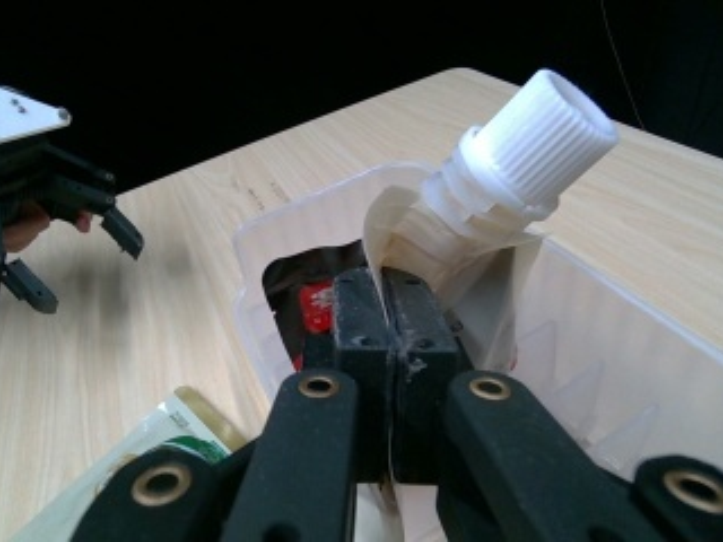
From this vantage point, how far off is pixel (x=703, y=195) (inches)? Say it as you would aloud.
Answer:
Fifteen inches
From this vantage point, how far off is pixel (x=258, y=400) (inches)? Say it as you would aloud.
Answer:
Twelve inches
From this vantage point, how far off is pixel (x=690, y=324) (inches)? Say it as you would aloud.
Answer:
Twelve inches
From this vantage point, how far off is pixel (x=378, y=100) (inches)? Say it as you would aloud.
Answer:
Twenty-five inches
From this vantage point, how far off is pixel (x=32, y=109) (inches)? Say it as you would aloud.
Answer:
Twelve inches
